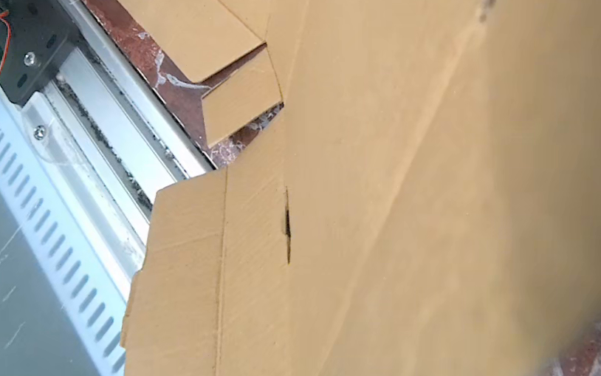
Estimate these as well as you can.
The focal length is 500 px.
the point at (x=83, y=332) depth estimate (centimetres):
33.3
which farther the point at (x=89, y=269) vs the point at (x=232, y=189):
point at (x=89, y=269)
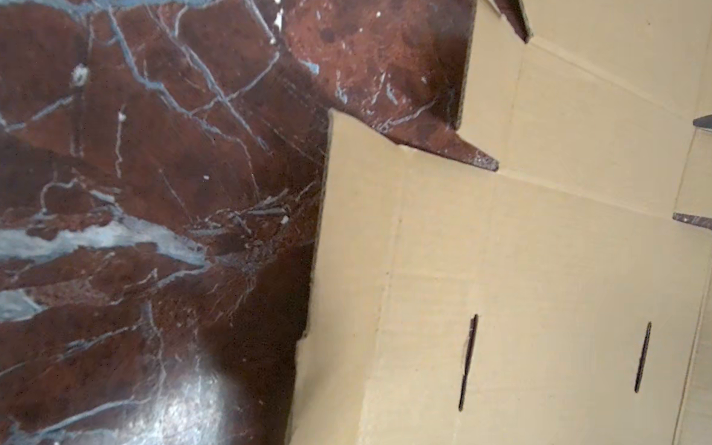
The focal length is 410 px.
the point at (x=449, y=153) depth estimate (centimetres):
17.1
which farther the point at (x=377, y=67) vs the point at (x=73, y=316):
point at (x=377, y=67)
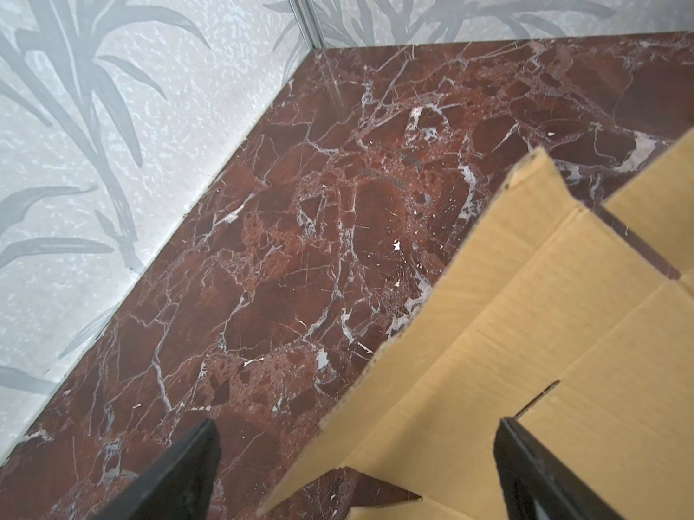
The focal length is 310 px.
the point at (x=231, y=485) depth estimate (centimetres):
32.7
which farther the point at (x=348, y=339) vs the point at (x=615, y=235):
point at (x=348, y=339)
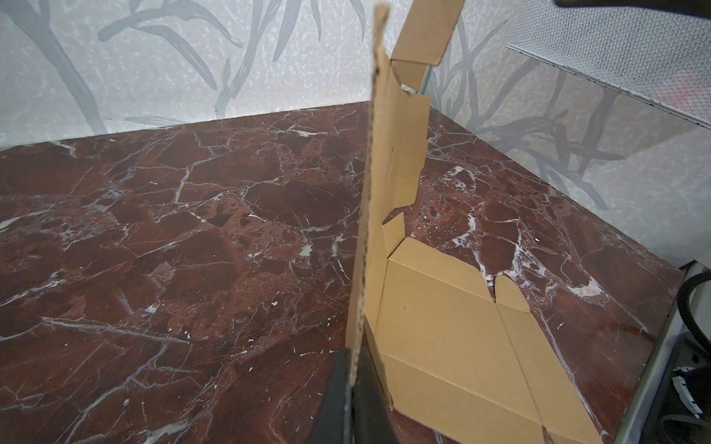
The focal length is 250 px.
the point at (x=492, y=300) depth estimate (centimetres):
33.3
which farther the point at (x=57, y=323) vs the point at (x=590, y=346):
point at (x=590, y=346)
